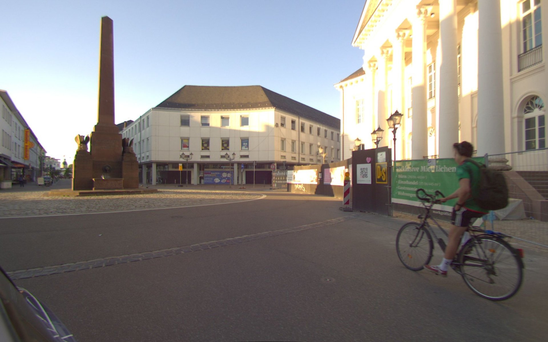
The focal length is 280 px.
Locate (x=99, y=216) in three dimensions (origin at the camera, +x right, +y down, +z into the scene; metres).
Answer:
(-5.60, 1.48, 9.39)

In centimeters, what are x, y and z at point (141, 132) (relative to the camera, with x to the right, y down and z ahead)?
(-2193, -631, 4874)

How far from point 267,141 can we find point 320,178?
838 inches

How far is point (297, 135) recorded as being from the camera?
162 ft

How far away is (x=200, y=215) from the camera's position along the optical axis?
379 inches

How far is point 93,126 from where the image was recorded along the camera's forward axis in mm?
18285

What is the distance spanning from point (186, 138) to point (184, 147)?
131cm

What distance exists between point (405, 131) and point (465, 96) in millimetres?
4217

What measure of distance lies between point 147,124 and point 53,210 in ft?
126

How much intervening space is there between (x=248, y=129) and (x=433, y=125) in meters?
27.7

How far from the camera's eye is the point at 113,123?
19.1 m

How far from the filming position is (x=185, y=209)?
36.0 ft

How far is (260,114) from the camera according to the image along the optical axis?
44.3m

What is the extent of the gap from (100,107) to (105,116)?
0.62 metres

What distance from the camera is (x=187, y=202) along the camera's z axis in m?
13.8

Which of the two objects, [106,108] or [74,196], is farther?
[106,108]

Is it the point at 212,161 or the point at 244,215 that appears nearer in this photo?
the point at 244,215

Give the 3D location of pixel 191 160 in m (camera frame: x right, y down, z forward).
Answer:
(-12.28, -1.41, 45.00)

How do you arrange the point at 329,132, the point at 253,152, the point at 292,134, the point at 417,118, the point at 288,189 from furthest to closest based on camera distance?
the point at 329,132
the point at 292,134
the point at 253,152
the point at 288,189
the point at 417,118

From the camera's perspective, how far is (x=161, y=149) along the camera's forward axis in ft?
144

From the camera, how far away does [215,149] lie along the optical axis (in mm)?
45249

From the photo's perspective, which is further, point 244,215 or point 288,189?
point 288,189

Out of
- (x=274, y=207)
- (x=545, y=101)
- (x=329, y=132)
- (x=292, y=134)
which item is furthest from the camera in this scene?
(x=329, y=132)
